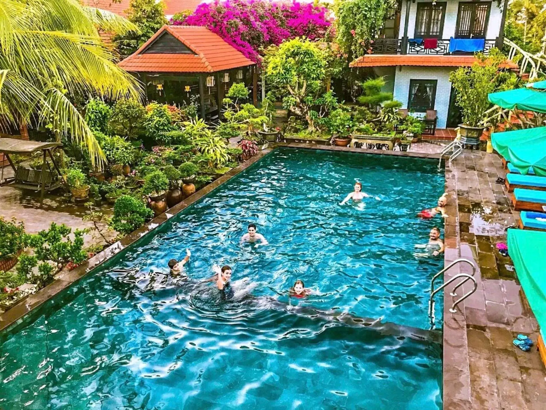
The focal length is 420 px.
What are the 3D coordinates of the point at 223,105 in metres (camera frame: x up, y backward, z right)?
(5.16, -22.11, -2.55)

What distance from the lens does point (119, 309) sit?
781 centimetres

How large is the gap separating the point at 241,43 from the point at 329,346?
20.7m

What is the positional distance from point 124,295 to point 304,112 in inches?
572

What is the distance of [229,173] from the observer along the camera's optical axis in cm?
1535

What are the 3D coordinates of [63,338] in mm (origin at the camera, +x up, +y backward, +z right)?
(-2218, -7043, -3472)

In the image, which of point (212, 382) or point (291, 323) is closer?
point (212, 382)

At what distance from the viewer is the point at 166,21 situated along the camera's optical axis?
2488cm

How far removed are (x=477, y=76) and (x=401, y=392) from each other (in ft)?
49.8

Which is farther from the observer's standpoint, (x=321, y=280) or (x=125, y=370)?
(x=321, y=280)

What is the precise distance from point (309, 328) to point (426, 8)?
20.4m

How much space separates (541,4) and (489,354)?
3201cm

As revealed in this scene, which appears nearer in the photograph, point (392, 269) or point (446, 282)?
point (446, 282)

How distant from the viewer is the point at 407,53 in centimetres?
2202

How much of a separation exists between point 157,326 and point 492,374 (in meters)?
5.20

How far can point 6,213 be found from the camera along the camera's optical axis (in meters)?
11.7

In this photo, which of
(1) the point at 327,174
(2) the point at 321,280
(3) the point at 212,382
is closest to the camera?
(3) the point at 212,382

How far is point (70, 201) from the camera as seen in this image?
41.2 feet

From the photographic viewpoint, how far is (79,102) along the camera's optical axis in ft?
49.1

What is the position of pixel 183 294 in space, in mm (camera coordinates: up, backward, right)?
(-1742, -8250, -1737)

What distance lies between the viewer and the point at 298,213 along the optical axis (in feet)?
40.3

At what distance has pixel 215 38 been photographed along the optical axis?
909 inches

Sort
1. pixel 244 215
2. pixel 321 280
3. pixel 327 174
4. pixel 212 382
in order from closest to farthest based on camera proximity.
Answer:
pixel 212 382 → pixel 321 280 → pixel 244 215 → pixel 327 174
